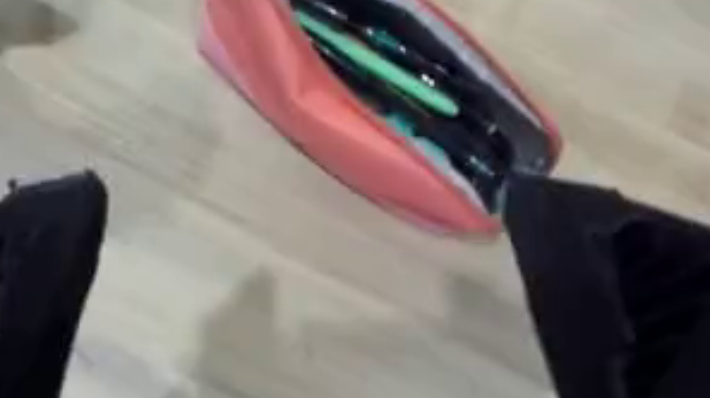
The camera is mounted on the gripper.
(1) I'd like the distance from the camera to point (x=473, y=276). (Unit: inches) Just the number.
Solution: 21.7
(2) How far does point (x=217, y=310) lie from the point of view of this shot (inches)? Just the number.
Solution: 20.7
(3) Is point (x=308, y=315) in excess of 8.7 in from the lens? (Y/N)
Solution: Y
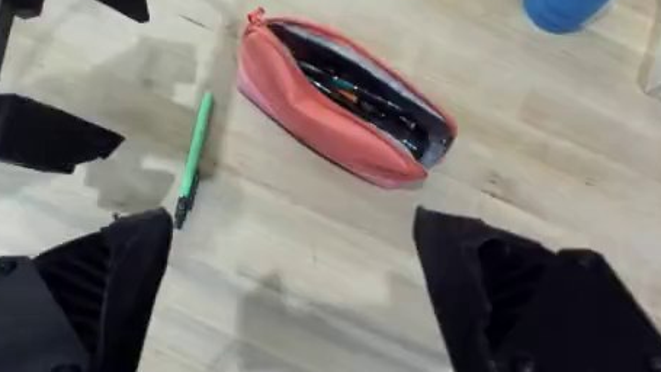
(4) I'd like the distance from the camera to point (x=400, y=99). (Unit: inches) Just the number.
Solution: 19.7
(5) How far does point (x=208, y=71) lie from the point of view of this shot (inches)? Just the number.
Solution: 22.0
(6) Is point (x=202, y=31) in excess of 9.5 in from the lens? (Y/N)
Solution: Y
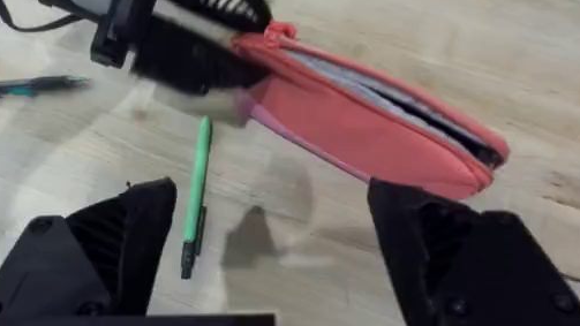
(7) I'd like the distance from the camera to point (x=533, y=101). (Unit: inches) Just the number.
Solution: 15.4
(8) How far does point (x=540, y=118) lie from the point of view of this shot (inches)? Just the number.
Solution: 15.3
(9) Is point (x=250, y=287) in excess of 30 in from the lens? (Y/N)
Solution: N
